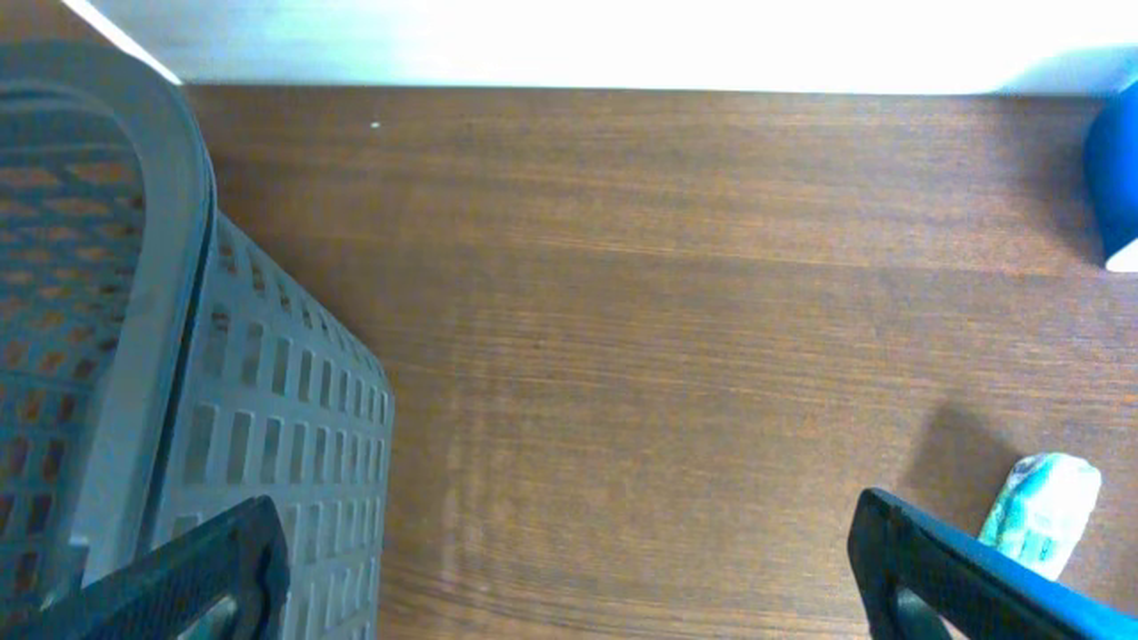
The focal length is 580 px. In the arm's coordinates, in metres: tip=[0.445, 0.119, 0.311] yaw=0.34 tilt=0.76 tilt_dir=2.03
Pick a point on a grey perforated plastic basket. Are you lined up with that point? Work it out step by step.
Grey perforated plastic basket: at (139, 388)
Spot straight below the gripper: (622, 507)
Error right in the image ≈ -0.125 m
Error up in the image ≈ 0.033 m
Image right, in the arm's axes = (cos(yaw), sin(yaw)) = (cos(0.34), sin(0.34)) = (0.943, 0.333)
Image up, in the arm's axes = (-sin(yaw), cos(yaw)) = (-0.333, 0.943)
Move = error right × image right + error up × image up = -0.125 × (0.943, 0.333) + 0.033 × (-0.333, 0.943) = (-0.129, -0.011) m
Target = tip + move = (0.445, 0.119) + (-0.129, -0.011) = (0.316, 0.108) m
Length of the move = √((-0.129)² + (-0.011)²) = 0.129 m
Lined up (within 0.02 m)? 0.129 ≥ 0.02, so no
